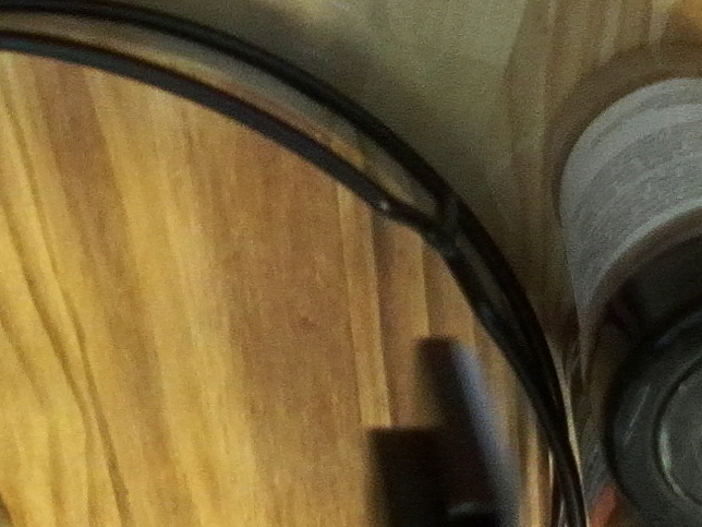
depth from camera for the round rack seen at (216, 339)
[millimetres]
248
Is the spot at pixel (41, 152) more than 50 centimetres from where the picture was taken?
No.
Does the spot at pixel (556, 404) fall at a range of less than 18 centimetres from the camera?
No.
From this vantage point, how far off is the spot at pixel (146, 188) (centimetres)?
23.4
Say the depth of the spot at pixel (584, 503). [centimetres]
22.8
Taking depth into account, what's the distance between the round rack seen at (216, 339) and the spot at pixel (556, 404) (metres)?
0.075
